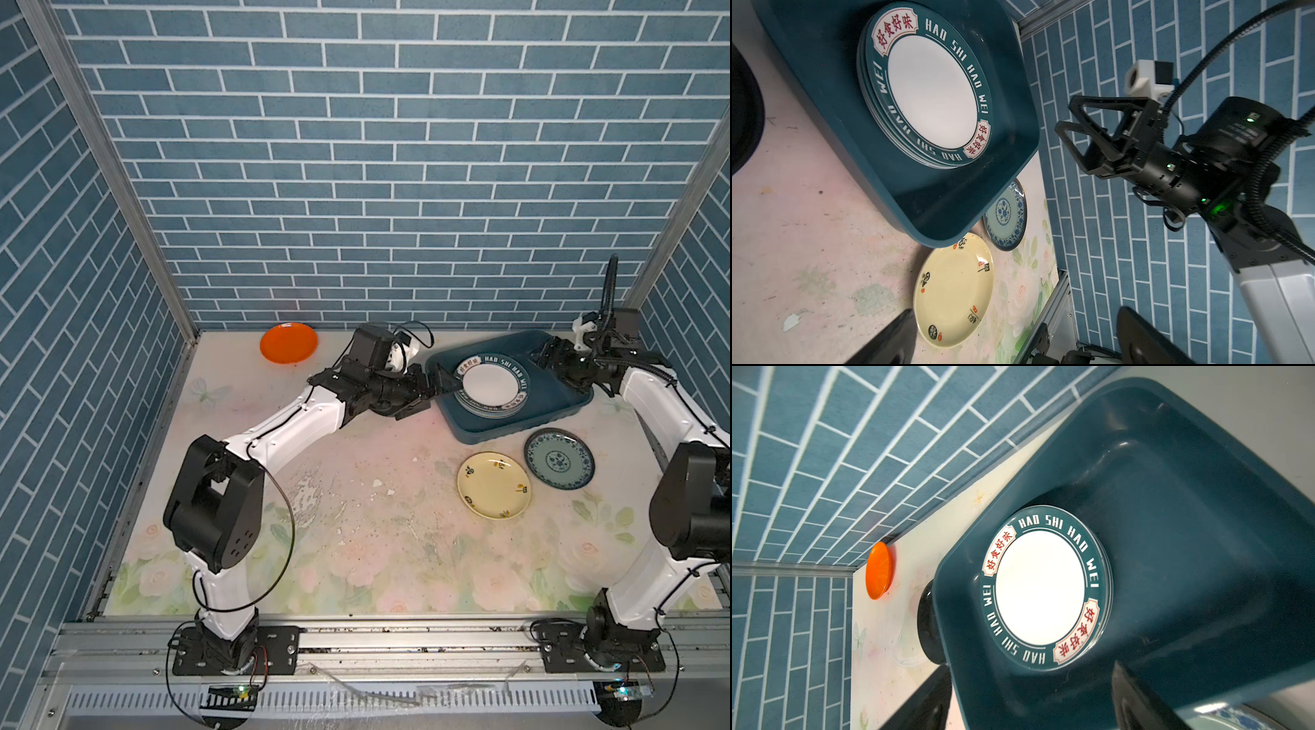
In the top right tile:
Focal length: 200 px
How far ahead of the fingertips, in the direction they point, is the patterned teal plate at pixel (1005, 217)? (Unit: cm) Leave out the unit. 31.4
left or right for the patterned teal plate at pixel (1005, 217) left
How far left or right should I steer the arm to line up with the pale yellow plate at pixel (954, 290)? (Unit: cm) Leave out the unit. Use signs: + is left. +9.2
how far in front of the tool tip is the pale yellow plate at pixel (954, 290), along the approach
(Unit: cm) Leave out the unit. 16.5
